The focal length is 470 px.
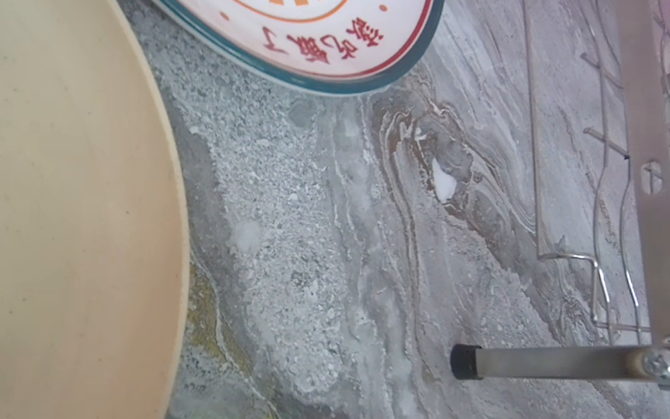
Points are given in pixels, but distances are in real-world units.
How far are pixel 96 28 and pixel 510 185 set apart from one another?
0.826ft

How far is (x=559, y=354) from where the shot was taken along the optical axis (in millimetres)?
201

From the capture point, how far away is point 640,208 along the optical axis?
204 millimetres

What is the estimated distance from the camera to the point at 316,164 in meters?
0.194

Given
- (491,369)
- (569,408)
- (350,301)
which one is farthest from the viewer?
(569,408)

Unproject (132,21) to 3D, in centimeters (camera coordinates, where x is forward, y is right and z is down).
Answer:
(14.8, -6.6, -5.6)

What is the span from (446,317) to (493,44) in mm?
170

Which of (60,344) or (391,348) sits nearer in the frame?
(60,344)

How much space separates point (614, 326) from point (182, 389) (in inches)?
12.89

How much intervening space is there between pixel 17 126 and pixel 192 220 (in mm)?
56

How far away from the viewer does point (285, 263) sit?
172 mm

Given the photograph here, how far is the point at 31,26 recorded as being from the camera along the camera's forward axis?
114 millimetres

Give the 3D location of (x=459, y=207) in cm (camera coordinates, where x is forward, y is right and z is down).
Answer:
(26.1, 6.3, 0.0)

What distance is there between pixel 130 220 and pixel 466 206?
0.631 ft

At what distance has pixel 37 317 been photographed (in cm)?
10.8

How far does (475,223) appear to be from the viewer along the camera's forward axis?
0.269 meters

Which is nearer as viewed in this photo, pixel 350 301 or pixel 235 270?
pixel 235 270

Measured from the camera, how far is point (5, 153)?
0.110m

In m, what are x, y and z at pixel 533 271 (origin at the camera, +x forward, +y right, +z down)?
(0.305, 0.116, 0.037)

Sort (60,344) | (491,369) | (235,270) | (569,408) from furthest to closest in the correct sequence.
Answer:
(569,408)
(491,369)
(235,270)
(60,344)

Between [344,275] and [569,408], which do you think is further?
[569,408]

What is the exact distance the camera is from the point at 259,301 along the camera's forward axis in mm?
161

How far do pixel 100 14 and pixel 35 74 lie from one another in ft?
0.078
